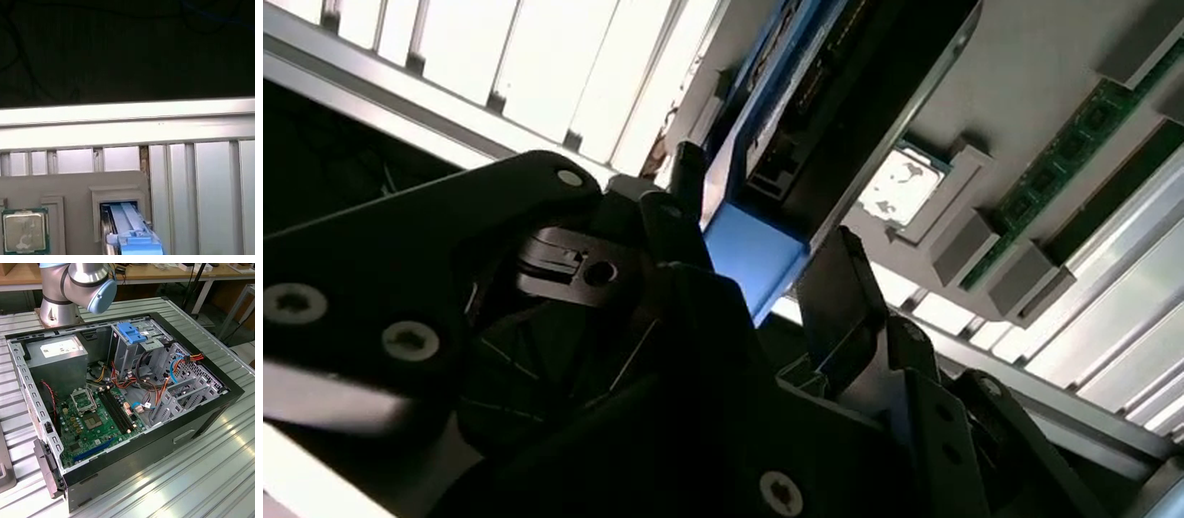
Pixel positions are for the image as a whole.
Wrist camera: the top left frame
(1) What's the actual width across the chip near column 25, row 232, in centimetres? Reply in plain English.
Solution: The true width of the chip near column 25, row 232 is 3.7 centimetres.
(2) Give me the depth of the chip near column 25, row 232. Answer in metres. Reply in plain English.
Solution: From the lens, the chip near column 25, row 232 is about 0.261 metres away.
